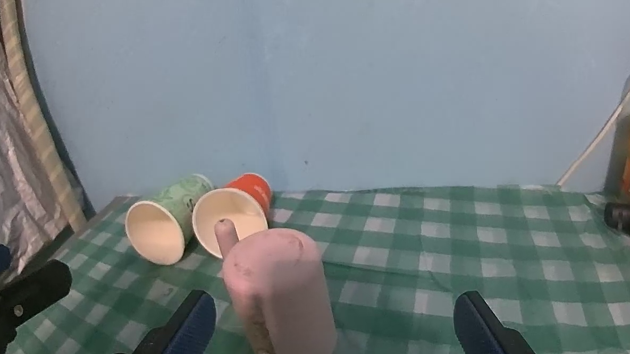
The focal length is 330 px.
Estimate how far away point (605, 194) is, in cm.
38.2
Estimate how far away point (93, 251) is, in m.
0.40
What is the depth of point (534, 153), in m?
0.40
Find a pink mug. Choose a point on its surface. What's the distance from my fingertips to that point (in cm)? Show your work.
Where the fingertips would meet: pixel (340, 299), depth ~ 12.9 cm
Pink mug: pixel (273, 274), depth ~ 19.7 cm
Ahead = object depth - fingertip depth = 19.7 - 12.9 = 6.8 cm
Right of the fingertips ~ -4.0 cm
Down from the fingertips ~ 0.4 cm
Distance = sqrt(ahead**2 + right**2 + down**2) = sqrt(6.8**2 + (-4.0)**2 + 0.4**2) = 7.9 cm
